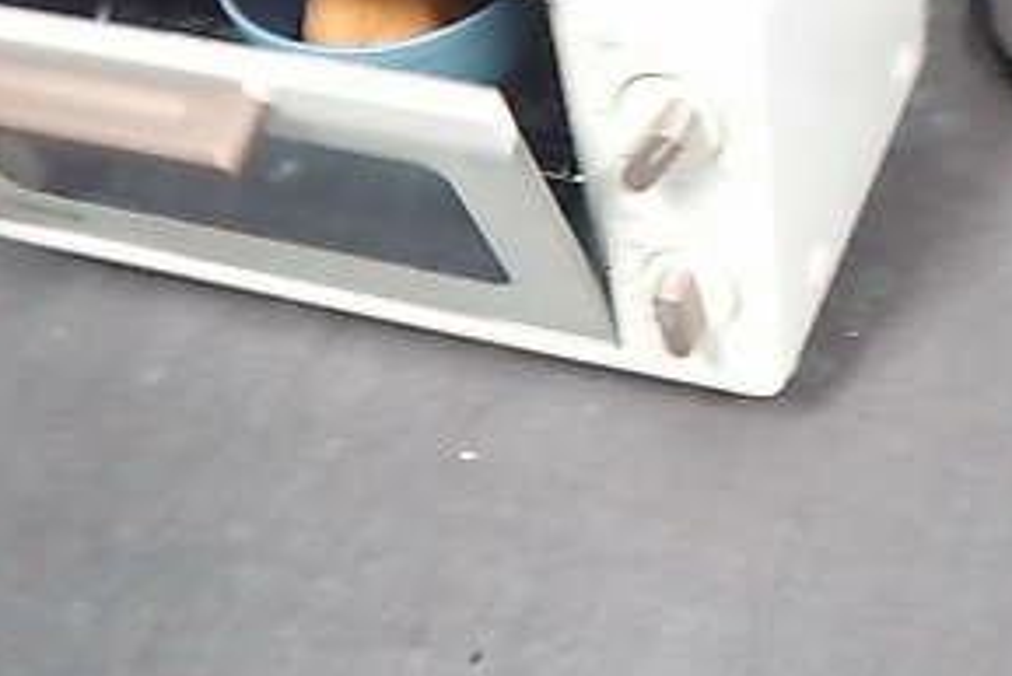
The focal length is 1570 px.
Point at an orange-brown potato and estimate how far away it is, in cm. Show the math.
Position in the image: (355, 8)
Opposite edges: (306, 7), (470, 7)
Apparent size = 470 - 306 = 164 px
Real size ≈ 5.7 cm
Depth = focal length * real size / apparent size = 1570 * 5.7 / 164 = 54.6 cm
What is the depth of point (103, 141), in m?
0.52
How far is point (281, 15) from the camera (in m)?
0.57
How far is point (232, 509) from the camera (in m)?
0.61
